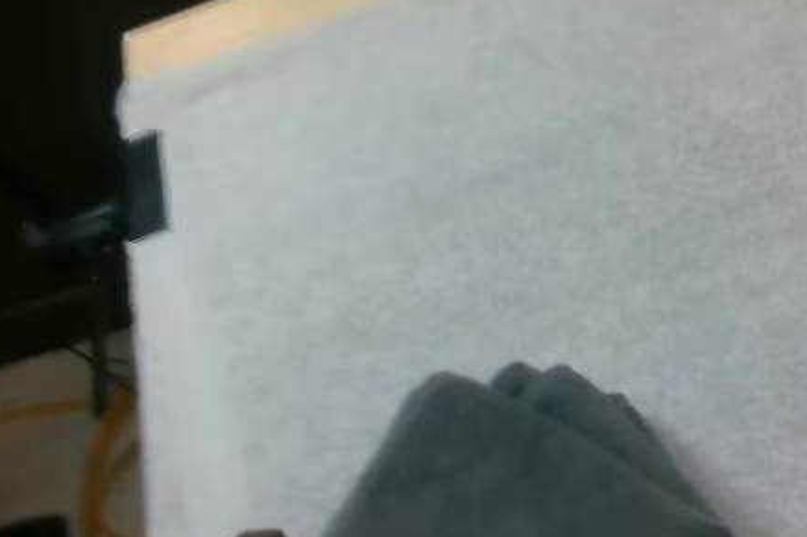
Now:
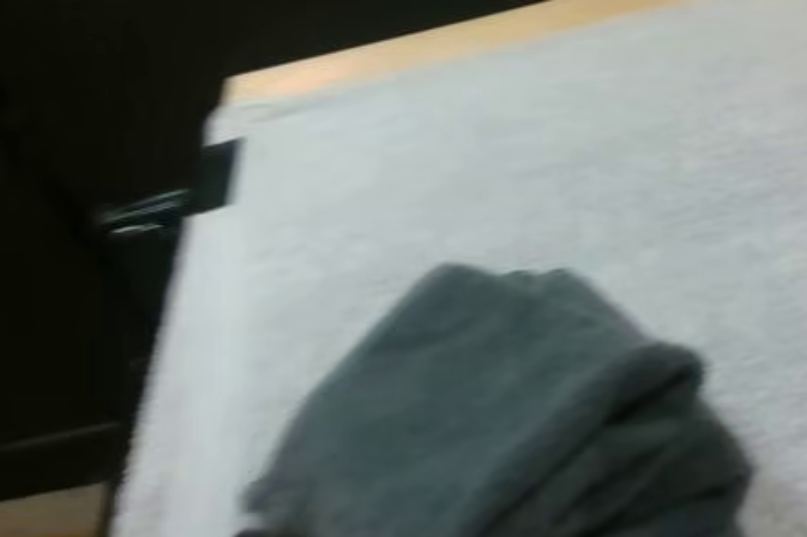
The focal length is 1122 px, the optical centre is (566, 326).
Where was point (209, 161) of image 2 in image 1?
[132, 160]
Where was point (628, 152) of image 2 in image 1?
[598, 144]
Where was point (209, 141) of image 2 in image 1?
[124, 131]
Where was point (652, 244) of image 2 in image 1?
[641, 277]
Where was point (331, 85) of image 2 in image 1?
[244, 47]
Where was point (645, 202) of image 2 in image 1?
[625, 216]
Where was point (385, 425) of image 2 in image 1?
out of view
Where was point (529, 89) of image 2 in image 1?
[473, 50]
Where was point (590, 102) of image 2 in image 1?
[545, 69]
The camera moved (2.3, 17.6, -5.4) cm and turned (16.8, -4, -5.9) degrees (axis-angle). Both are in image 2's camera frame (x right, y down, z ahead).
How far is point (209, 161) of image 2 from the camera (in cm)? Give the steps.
In image 1: (132, 160)
Lens distortion: small
Without the rotation = (132, 160) rotated by (-16.8, 4, 5.9) degrees = (224, 452)
Disparity in y = 452 - 161 = 291 px
Pixels from centre = 452 - 326 = 126 px
Depth = (focal length × move down - pixels from centre × move ahead) / disparity = (1122 × 17.6 - 126 × (-5.4)) / 291 = (19747.2 - (-680.4)) / 291 = 20427.6 / 291 = 70.2 cm
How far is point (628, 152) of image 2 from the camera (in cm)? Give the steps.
In image 1: (598, 144)
Lens distortion: small
Without the rotation = (598, 144) rotated by (-16.8, 4, 5.9) degrees = (678, 483)
Disparity in y = 483 - 152 = 331 px
Pixels from centre = 483 - 326 = 157 px
Depth = (focal length × move down - pixels from centre × move ahead) / disparity = (1122 × 17.6 - 157 × (-5.4)) / 331 = (19747.2 - (-847.8)) / 331 = 20595 / 331 = 62.2 cm
